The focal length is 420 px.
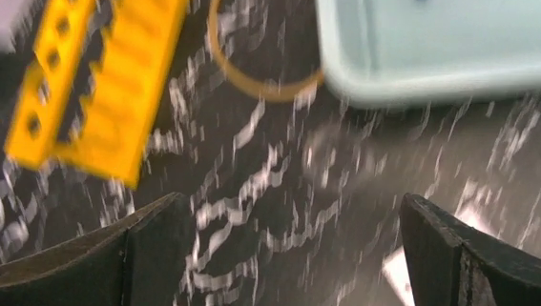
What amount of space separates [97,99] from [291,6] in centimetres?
23.5

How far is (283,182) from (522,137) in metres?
0.221

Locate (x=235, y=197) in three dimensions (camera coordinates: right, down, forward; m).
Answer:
(-0.034, 0.045, 0.424)

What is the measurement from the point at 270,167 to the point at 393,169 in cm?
12.0

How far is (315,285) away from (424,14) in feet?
0.899

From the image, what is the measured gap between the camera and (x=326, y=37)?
255mm

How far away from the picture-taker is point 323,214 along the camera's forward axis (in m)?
0.391

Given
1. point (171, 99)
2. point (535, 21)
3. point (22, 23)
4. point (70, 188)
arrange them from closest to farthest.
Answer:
point (535, 21) → point (171, 99) → point (70, 188) → point (22, 23)

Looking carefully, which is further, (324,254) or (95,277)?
(324,254)

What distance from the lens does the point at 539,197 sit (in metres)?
0.328

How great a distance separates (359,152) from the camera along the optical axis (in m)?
0.385

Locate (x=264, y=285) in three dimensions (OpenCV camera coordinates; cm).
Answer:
(-0.5, 12.9, 40.3)

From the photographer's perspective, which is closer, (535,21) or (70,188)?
(535,21)

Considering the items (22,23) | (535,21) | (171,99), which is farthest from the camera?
(22,23)

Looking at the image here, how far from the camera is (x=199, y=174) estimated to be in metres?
0.440

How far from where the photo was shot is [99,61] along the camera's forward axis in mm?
499

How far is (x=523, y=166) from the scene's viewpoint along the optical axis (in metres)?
0.335

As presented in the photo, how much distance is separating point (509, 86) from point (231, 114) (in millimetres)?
277

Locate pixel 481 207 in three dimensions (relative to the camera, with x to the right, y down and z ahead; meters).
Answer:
(0.184, 0.047, 0.342)

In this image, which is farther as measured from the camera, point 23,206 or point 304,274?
point 23,206

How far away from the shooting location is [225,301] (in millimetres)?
415

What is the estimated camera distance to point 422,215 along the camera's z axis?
4.54 inches

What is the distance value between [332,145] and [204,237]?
161 mm
